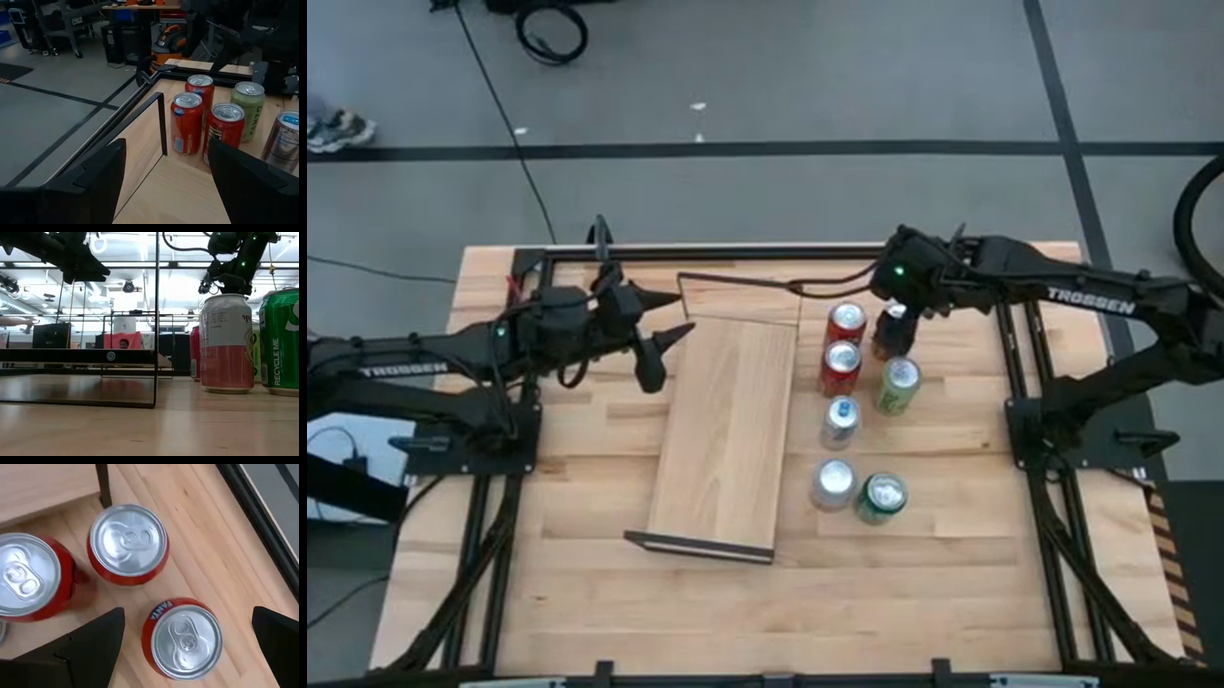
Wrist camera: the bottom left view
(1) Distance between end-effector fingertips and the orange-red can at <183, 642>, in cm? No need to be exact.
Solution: 5 cm.
